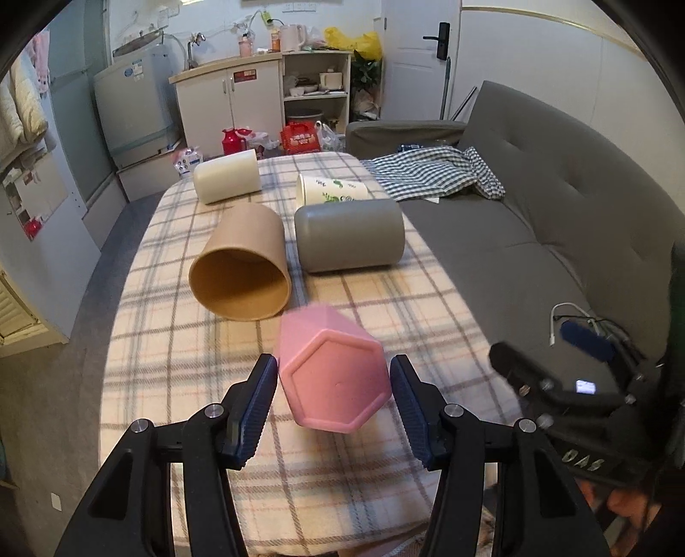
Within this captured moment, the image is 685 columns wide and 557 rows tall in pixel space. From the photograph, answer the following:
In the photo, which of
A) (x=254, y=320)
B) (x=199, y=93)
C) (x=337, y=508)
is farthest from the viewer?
(x=199, y=93)

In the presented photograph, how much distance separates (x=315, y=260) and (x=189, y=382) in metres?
0.164

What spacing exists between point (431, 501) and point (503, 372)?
109 millimetres

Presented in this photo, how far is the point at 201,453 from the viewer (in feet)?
0.182

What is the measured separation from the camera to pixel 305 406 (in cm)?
10.7

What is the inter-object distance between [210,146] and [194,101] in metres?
0.375

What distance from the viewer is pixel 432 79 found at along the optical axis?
1.074 m

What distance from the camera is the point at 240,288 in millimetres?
261

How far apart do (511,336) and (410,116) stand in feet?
5.297

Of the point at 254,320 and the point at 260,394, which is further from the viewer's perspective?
the point at 254,320

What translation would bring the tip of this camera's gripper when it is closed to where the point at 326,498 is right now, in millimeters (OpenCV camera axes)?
(-4, 109, 13)

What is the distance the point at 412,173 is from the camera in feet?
2.738

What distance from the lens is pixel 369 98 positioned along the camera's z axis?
1724 millimetres

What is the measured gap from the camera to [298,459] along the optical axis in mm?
164

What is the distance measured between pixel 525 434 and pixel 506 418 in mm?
163

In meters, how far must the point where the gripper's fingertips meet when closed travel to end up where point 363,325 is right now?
0.114

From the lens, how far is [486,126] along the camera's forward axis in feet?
2.519

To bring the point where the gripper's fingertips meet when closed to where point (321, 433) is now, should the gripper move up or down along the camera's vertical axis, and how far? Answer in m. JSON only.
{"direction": "down", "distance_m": 0.071}

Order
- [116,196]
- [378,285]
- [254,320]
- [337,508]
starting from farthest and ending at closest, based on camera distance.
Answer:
[116,196], [378,285], [254,320], [337,508]

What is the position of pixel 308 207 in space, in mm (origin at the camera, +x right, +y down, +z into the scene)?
(-24, -83, 246)

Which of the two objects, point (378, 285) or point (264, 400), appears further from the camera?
point (378, 285)

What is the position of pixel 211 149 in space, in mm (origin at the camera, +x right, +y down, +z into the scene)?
(-853, -1015, 1519)

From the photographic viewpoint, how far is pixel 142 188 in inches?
56.66

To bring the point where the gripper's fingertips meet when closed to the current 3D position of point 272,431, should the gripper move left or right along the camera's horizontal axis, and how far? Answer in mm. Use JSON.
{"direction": "left", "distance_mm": 46}

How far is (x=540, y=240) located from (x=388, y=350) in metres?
0.823

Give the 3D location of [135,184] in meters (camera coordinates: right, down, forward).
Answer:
(-1.423, -0.790, 1.392)

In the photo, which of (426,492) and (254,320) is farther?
(254,320)
